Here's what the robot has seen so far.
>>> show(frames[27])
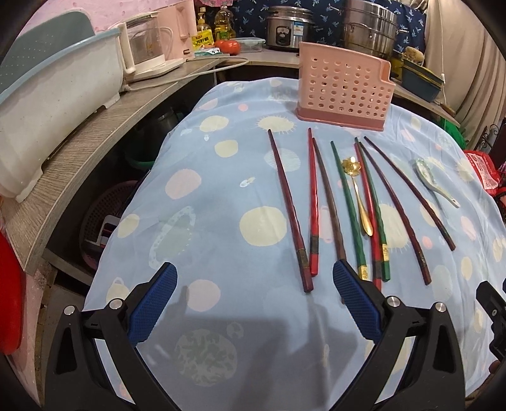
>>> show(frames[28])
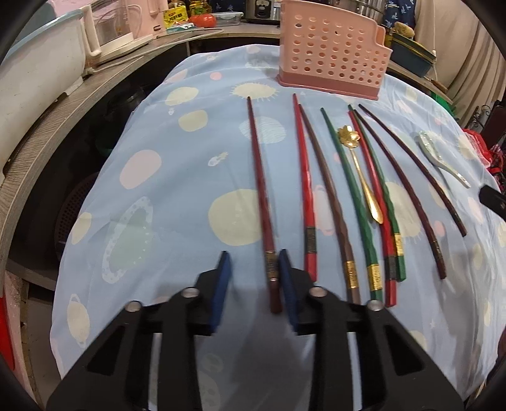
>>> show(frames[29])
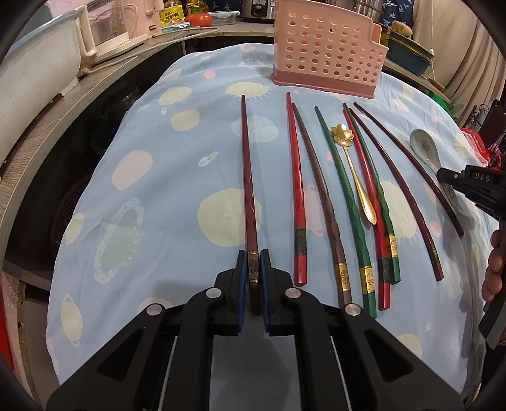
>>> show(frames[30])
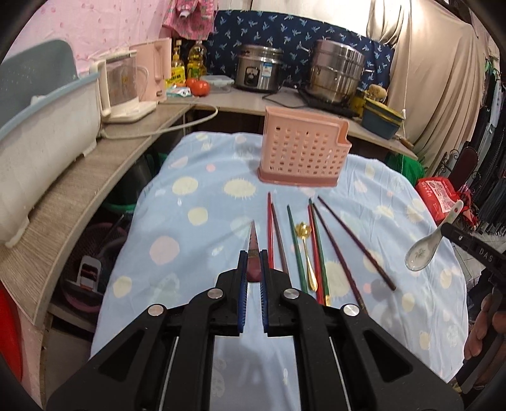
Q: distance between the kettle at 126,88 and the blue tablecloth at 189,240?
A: 19.2 inches
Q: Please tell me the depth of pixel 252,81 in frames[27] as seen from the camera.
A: 15.2 inches
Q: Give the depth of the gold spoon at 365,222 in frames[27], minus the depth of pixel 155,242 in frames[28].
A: 2.3 inches
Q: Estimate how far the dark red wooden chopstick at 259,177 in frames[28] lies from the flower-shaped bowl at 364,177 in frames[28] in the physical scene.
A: 4.0 inches
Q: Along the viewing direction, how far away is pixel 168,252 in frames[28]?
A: 4.9 inches
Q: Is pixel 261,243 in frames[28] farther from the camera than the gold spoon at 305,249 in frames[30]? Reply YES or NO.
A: NO
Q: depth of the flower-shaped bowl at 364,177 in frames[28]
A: 6.5 inches
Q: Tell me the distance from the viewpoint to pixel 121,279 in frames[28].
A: 4.3 inches
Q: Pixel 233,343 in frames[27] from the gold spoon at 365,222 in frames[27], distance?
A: 6.9 inches
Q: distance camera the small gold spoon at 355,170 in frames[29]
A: 6.6 inches
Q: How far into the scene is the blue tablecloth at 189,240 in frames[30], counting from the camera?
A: 11.0 inches
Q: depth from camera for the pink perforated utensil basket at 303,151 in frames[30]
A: 14.0 inches
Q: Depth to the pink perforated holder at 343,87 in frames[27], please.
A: 10.4 inches
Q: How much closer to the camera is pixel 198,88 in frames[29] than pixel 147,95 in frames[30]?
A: 10.5 inches
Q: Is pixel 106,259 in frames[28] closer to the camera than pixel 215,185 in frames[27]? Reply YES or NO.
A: YES
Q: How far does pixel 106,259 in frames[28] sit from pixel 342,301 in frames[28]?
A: 6.2 inches
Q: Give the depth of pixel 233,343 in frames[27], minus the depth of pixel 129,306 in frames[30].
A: -2.5 inches
